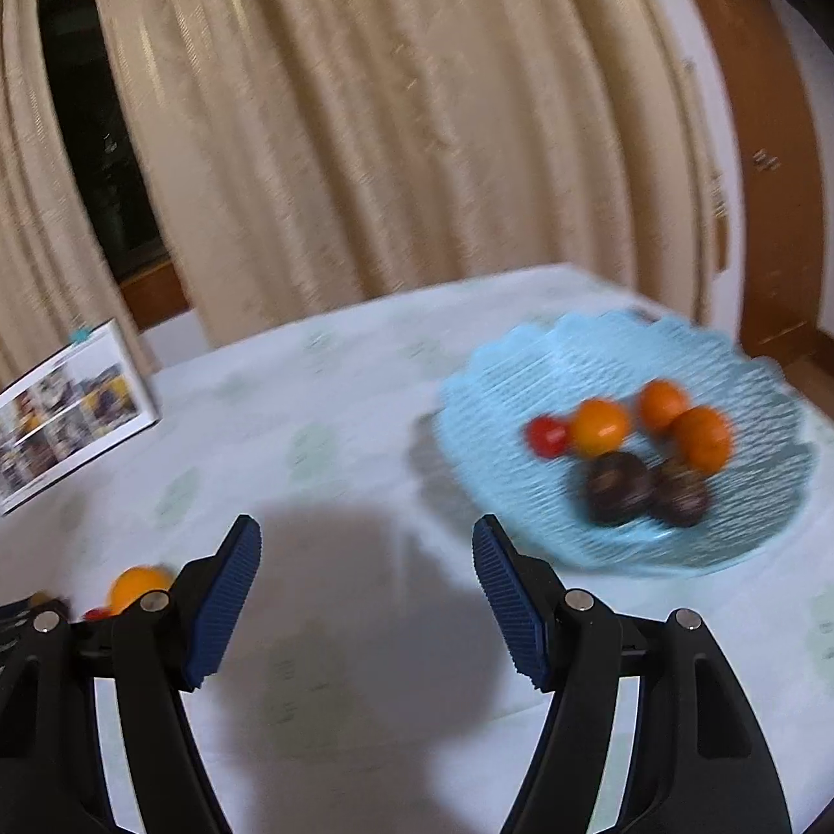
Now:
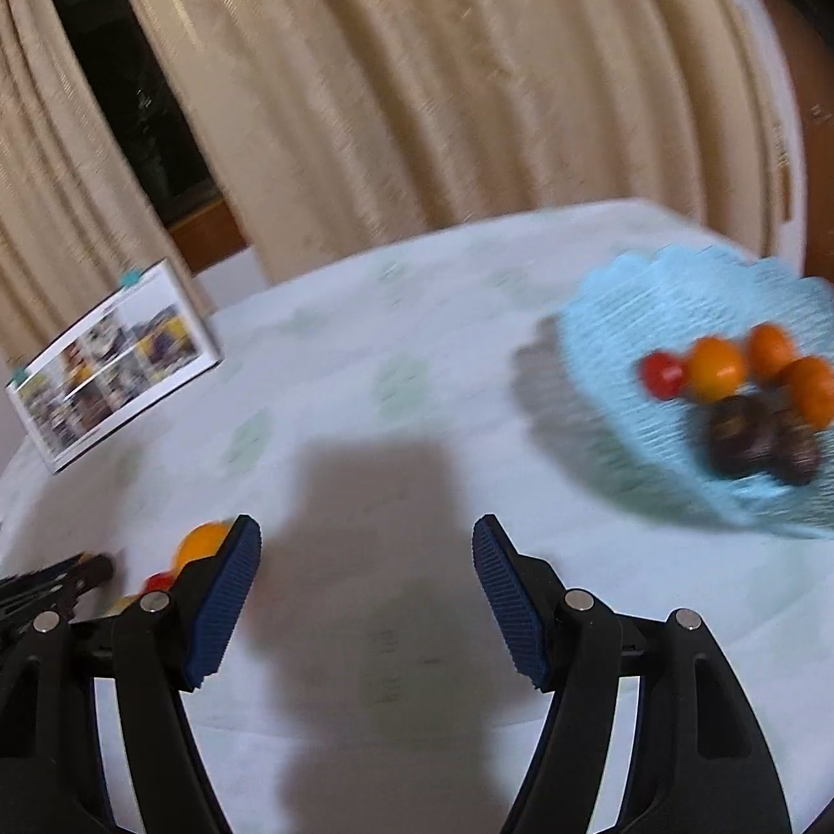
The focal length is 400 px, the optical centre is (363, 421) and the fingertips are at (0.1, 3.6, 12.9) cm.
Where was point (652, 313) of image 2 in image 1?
[545, 379]
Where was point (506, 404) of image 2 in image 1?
[403, 467]
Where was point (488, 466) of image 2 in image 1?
[380, 522]
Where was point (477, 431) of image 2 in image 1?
[374, 492]
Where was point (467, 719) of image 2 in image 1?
[350, 736]
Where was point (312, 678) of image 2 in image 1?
[223, 701]
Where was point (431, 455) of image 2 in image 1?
[331, 512]
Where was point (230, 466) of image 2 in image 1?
[161, 518]
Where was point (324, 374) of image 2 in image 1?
[247, 437]
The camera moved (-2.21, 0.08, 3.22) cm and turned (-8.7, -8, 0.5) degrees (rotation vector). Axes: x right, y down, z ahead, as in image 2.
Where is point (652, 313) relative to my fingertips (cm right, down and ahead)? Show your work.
Same point in image 1: (545, 379)
Lens distortion: too large to triangulate
Estimated depth: about 19.5 cm
Right of the camera: about 18.2 cm
Down from the camera: about -6.8 cm
Offset = (right, down, depth) - fingertips = (18.2, -6.8, 19.5) - (0.1, 3.6, 12.9) = (18.1, -10.4, 6.6) cm
Would the fingertips close on that exact spot? no
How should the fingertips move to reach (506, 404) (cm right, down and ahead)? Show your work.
Same point in image 1: (403, 467)
Lens distortion: too large to triangulate
Estimated depth: about 22.6 cm
Right of the camera: about 8.5 cm
Down from the camera: about -1.1 cm
Offset = (right, down, depth) - fingertips = (8.5, -1.1, 22.6) - (0.1, 3.6, 12.9) = (8.4, -4.7, 9.7) cm
Would the fingertips close on that exact spot? no
